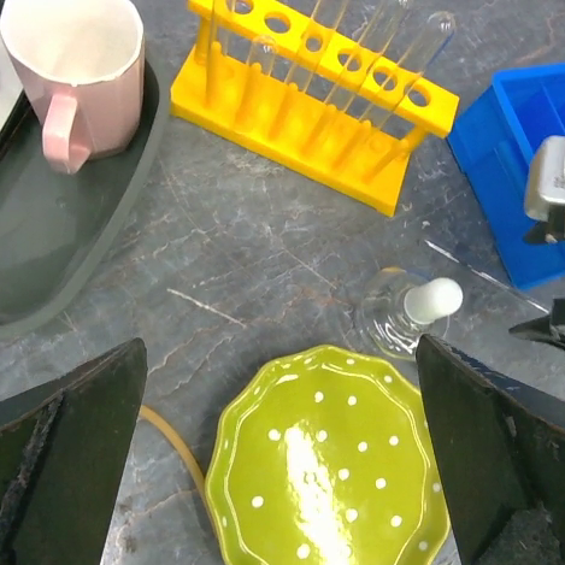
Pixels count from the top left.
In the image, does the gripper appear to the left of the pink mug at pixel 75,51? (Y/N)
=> N
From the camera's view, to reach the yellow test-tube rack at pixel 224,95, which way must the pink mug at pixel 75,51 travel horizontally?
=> right
